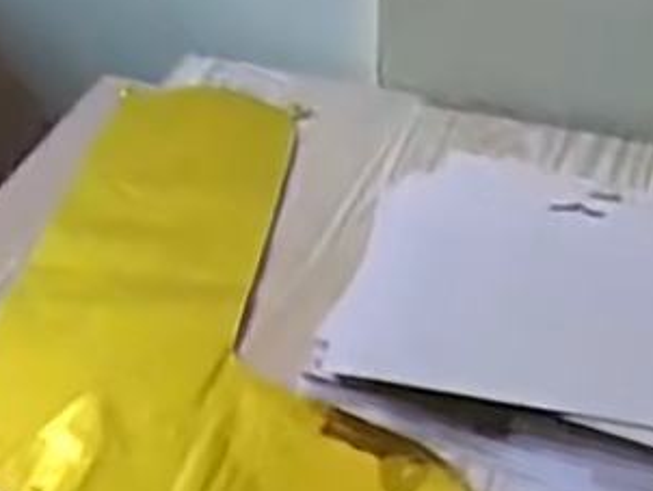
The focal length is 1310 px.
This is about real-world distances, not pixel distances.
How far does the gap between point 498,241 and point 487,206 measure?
36 millimetres

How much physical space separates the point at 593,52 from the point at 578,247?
162 millimetres

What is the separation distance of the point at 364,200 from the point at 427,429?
0.188 m

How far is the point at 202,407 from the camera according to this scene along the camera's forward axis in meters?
0.627

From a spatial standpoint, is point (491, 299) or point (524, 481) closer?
point (524, 481)

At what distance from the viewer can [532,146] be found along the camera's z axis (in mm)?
817

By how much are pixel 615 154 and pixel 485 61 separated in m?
0.096

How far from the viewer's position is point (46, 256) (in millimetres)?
736

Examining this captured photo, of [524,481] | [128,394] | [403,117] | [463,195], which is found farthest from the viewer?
[403,117]

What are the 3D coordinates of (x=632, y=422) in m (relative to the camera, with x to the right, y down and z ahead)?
(0.137, 0.080, 0.605)

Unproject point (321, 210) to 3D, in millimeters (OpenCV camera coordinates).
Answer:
(-3, -20, 755)

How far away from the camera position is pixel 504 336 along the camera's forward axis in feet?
2.104

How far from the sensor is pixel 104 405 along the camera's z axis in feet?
2.052

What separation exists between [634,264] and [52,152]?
35.4 cm

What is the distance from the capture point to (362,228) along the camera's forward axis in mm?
735

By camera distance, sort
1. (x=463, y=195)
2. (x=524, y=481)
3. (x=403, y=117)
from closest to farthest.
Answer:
(x=524, y=481) < (x=463, y=195) < (x=403, y=117)

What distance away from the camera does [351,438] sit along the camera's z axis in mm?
607

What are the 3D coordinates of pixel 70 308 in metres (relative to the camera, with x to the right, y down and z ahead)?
(-0.137, 0.033, 0.694)

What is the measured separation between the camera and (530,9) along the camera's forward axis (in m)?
0.798

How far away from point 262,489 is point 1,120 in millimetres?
776

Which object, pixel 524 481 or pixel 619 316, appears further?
pixel 619 316

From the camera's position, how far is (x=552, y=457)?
591 mm
